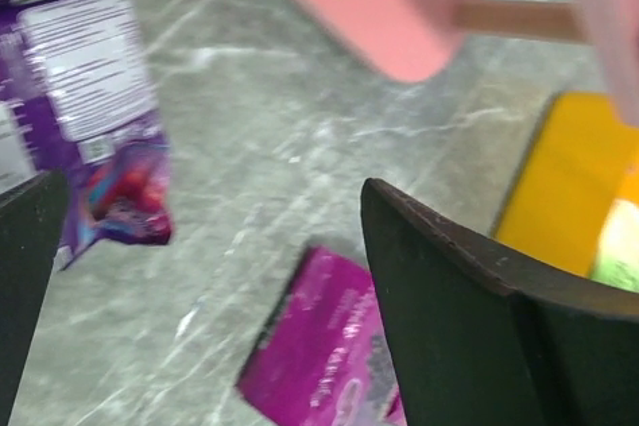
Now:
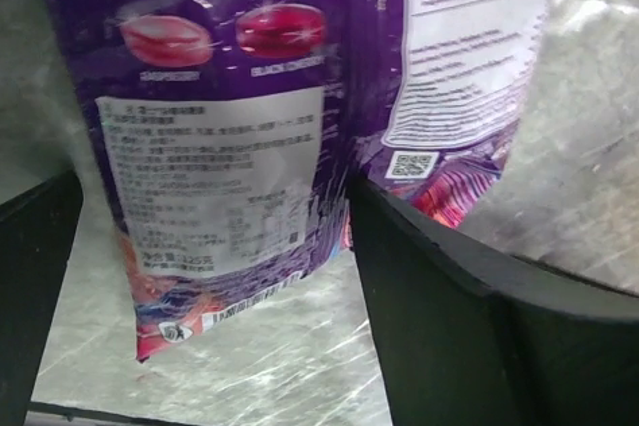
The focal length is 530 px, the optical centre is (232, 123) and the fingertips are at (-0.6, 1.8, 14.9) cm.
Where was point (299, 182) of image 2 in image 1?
[20, 165]
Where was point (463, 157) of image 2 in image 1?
[125, 136]
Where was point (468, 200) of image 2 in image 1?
[163, 172]
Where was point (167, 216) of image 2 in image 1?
out of view
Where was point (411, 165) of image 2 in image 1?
[90, 145]
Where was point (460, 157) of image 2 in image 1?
[123, 136]
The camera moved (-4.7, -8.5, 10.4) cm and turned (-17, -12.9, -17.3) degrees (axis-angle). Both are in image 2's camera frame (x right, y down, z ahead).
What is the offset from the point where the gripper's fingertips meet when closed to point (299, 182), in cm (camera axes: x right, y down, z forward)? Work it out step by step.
Match in image 1: (20, 165)
Lens distortion: small
Without the rotation = (20, 165) rotated by (17, 12.9, 17.3) degrees = (164, -37)
Disparity in y = -37 - 182 = -219 px
Pixels from centre = -37 - 123 = -160 px
Depth = (focal length * move down - pixels from centre * move ahead) / disparity = (530 * (-8.5) - (-160) * 10.4) / (-219) = (-4505 - (-1664)) / (-219) = -2841 / (-219) = 13.0 cm
Right of the camera = (x - centre x) * depth / focal length = (299 - 232) * 13.0 / 530 = 1.6 cm
Down from the camera = (y - centre y) * depth / focal length = (182 - 123) * 13.0 / 530 = 1.4 cm
Offset = (right, down, depth) - fingertips = (1.6, 1.4, 13.0) - (-0.6, 1.8, 14.9) = (2.2, -0.4, -1.9) cm
Between the fingers? maybe
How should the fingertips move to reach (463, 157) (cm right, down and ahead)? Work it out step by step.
Match in image 1: (125, 136)
Lens distortion: small
Without the rotation = (125, 136) rotated by (17, 12.9, 17.3) degrees = (268, -37)
Disparity in x = 268 - 463 = -195 px
Pixels from centre = 268 - 232 = 36 px
Depth = (focal length * move right - pixels from centre * move ahead) / disparity = (530 * (-4.7) - 36 * 10.4) / (-195) = (-2491 - 374.4) / (-195) = -2865.4 / (-195) = 14.7 cm
Right of the camera = (x - centre x) * depth / focal length = (463 - 232) * 14.7 / 530 = 6.4 cm
Down from the camera = (y - centre y) * depth / focal length = (157 - 123) * 14.7 / 530 = 0.9 cm
Offset = (right, down, depth) - fingertips = (6.4, 0.9, 14.7) - (-0.6, 1.8, 14.9) = (7.0, -0.9, -0.2) cm
Between the fingers? no
